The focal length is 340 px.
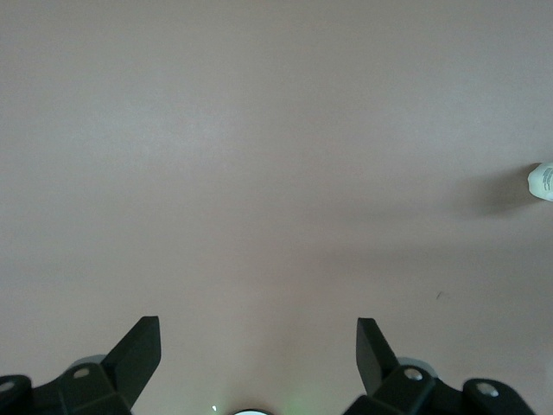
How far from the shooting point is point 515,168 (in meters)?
0.644

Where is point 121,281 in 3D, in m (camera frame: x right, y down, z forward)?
(-0.310, 0.138, 0.654)

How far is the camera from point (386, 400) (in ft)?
0.306

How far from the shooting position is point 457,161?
63.7 centimetres

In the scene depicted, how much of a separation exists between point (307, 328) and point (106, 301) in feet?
1.322

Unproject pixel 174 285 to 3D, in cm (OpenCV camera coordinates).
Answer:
(-20.7, 14.7, 65.8)

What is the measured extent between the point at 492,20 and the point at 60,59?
78.5 cm

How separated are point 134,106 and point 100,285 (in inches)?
13.83

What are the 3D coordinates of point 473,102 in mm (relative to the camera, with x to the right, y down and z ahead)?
(366, -204, 623)

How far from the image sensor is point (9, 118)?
23.98 inches

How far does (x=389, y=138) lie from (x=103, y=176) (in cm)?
54.2

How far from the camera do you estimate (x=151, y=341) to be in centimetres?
14.3

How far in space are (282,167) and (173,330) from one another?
15.45 inches

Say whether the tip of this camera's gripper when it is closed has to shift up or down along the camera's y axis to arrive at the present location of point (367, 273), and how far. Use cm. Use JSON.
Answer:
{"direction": "down", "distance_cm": 6.1}

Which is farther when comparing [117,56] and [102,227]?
[102,227]

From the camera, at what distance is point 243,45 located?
600 mm

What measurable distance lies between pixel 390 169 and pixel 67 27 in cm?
63.8

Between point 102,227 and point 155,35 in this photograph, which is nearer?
point 155,35

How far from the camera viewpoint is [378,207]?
25.39 inches

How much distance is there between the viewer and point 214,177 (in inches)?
24.84

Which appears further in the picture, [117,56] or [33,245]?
[33,245]

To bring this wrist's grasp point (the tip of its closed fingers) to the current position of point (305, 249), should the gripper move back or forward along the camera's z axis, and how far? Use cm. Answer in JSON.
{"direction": "forward", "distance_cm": 48.9}

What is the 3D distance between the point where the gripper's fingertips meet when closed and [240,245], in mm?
490

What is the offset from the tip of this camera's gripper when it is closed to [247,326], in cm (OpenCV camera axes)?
(-5.3, 16.9, 50.8)

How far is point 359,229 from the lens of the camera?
2.133 ft
